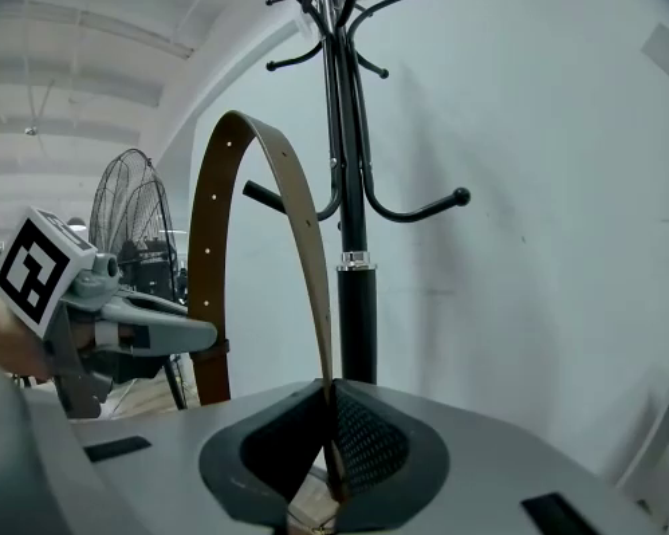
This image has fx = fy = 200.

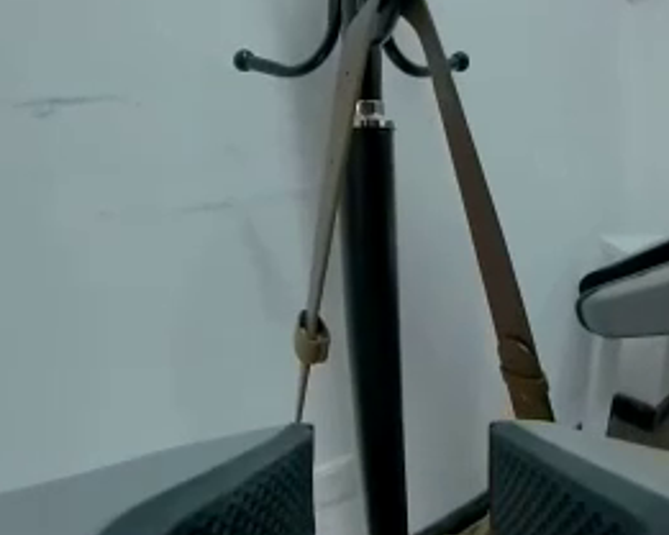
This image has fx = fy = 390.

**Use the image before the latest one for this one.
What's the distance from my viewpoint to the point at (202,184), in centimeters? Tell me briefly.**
14.2 centimeters, roughly.

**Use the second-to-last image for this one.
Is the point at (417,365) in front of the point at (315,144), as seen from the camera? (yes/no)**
yes

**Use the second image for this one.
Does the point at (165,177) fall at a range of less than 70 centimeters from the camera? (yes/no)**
yes

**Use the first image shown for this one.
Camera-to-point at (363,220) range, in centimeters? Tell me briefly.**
Maybe 24.6 centimeters.

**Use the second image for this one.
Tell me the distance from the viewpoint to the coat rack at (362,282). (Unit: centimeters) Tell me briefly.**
About 31.9 centimeters from the camera.

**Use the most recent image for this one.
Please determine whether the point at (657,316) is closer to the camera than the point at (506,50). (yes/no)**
yes

